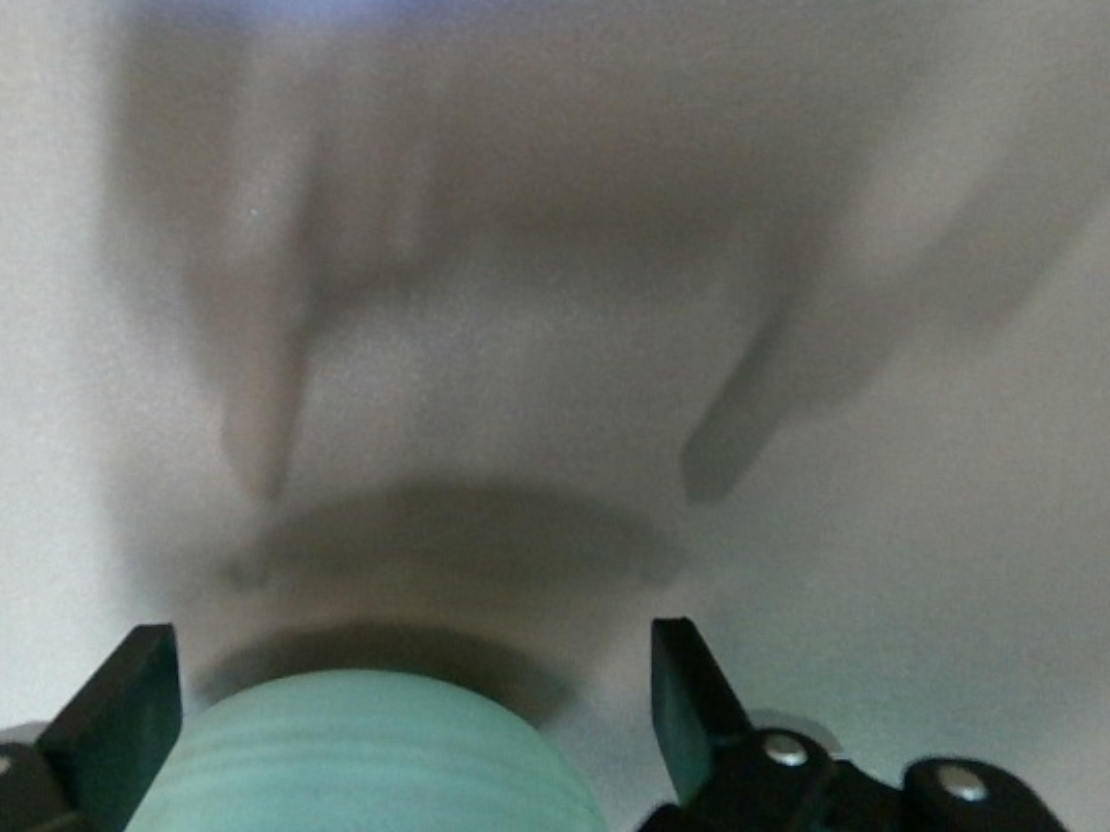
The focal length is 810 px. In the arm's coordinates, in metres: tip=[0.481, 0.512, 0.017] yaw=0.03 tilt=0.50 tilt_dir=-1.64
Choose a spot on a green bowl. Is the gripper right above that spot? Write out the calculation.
Green bowl: at (384, 758)
Where the gripper would land: (426, 556)
Offset right in the picture ≈ -0.005 m
Offset up in the picture ≈ -0.011 m
Picture right, in the arm's axes = (cos(yaw), sin(yaw)) = (cos(0.03), sin(0.03)) = (1.000, 0.030)
Picture up, in the arm's axes = (-sin(yaw), cos(yaw)) = (-0.030, 1.000)
Move = offset right * picture right + offset up * picture up = -0.005 * (1.000, 0.030) + (-0.011) * (-0.030, 1.000) = (-0.005, -0.011) m
New position = tip + move = (0.481, 0.512) + (-0.005, -0.011) = (0.476, 0.501) m
Length of the move = sqrt((-0.005)^2 + (-0.011)^2) = 0.012 m
Lined up (within 0.02 m)? 0.012 < 0.02, so yes
